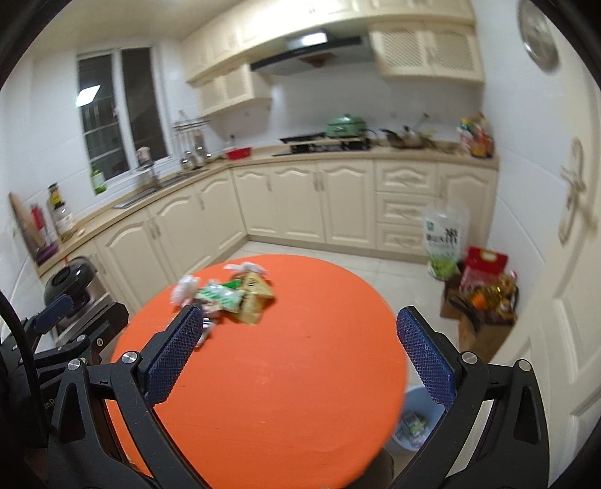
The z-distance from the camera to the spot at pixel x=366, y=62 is 141.1 cm.
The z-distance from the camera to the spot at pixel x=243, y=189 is 196.9 cm.
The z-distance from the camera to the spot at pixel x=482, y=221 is 114.8 cm.
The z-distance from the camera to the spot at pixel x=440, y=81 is 120.1 cm.
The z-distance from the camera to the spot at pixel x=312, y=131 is 195.7 cm.
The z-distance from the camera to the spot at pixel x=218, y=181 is 182.7 cm.
